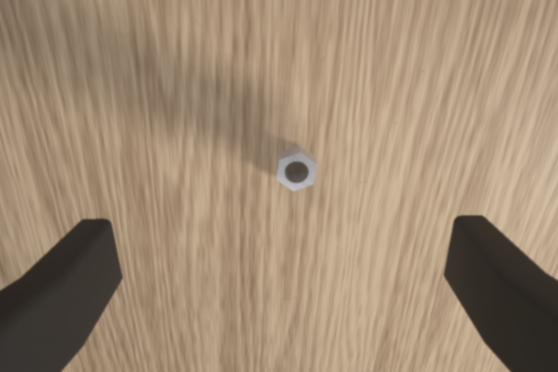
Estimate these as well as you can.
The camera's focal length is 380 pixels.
[request] Say whether the arm needs to shift left or right to align with the surface at <388, 256>.
[reply] Right, that's it.
[request] With respect to the gripper, is the surface at <321, 109> located on the left or on the right?
[reply] I'd say right.
[request] Robot self-check: advance 5 centimetres in gripper direction; still short of the surface at <321, 109>? (Y/N)
[reply] N
[request] How far forward, along the gripper's axis, is the nut at <301, 177> from the tips of the jaws? Roughly is fine.
[reply] It's 3 centimetres.
